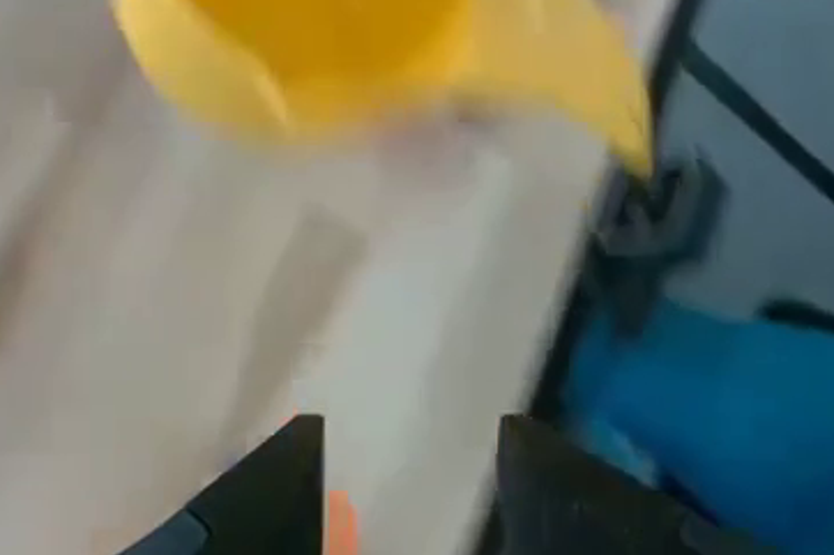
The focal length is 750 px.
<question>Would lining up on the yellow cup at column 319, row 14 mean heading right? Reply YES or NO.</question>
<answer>NO</answer>
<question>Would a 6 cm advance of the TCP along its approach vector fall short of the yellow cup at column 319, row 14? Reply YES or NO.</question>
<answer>NO</answer>
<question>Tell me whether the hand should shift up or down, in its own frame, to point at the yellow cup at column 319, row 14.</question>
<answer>up</answer>
